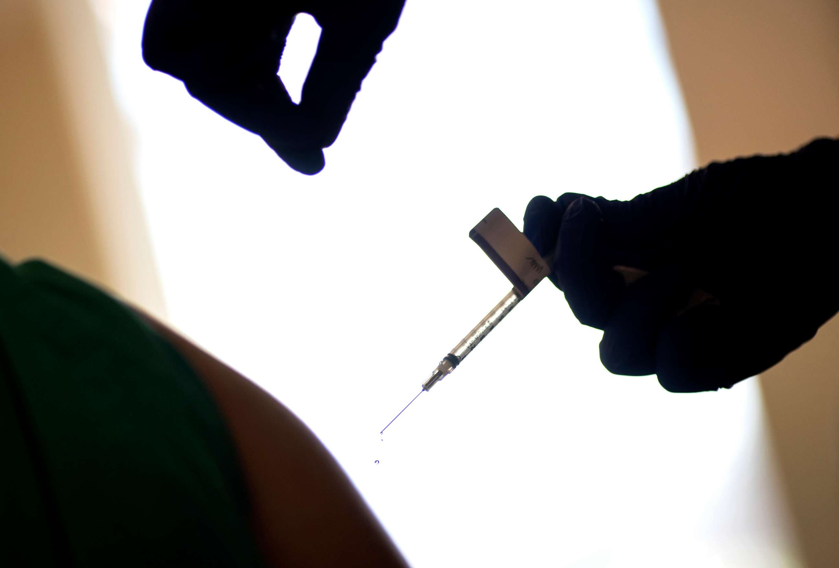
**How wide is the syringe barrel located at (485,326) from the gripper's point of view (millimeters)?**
Approx. 6 millimeters

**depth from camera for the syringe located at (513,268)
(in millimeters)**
Approx. 231 millimeters

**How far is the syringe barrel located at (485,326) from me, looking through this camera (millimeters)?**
Approx. 263 millimeters

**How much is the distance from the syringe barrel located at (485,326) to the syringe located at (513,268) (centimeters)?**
Approx. 4.1 centimeters

